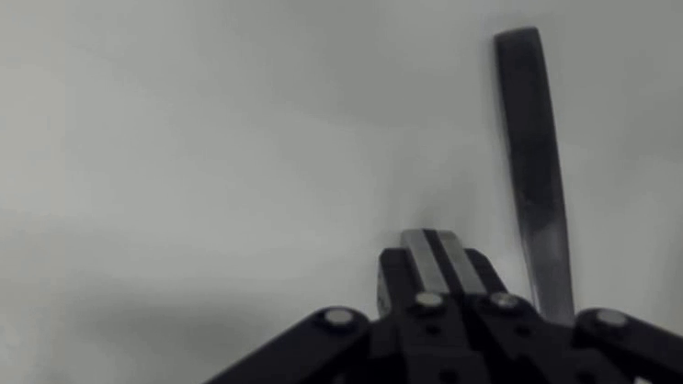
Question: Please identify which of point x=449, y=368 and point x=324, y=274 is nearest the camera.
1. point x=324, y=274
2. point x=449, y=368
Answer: 2

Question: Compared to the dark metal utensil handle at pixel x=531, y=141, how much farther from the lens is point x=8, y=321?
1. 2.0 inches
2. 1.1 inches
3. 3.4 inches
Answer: 2

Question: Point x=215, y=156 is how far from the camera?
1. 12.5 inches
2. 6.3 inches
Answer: 2

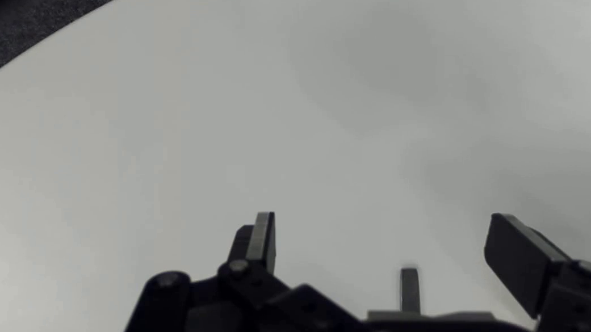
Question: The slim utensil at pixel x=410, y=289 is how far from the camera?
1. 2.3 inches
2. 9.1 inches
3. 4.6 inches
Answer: 2

